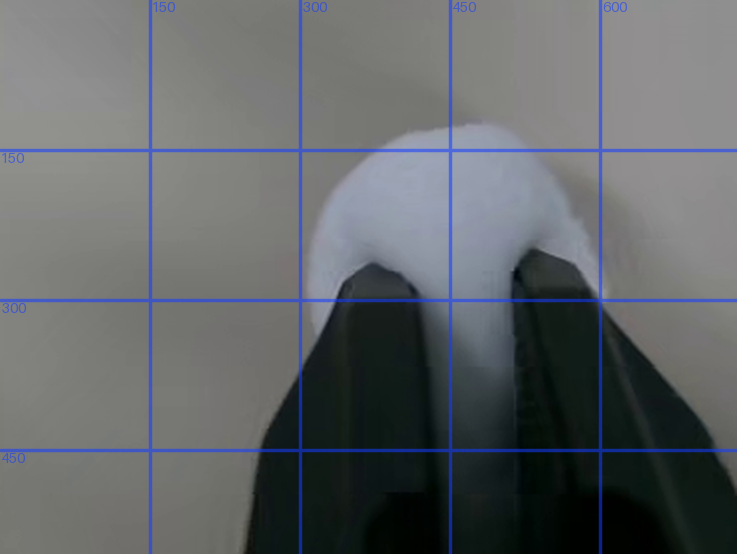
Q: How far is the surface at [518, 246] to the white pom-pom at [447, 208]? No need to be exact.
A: Around 0.01 m
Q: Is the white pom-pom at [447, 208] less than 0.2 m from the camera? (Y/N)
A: Y
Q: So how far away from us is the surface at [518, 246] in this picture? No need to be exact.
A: Around 0.08 m
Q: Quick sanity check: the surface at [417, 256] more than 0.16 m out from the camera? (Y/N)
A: N
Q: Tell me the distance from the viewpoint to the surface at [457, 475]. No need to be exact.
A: Around 0.08 m
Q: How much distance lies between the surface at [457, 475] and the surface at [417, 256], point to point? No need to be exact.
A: Around 0.02 m
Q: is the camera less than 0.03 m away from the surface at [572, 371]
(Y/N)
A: N
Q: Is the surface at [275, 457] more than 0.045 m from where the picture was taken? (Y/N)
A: Y
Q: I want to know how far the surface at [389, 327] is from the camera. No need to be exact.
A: Around 0.07 m
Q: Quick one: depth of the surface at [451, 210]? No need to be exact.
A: Around 0.08 m
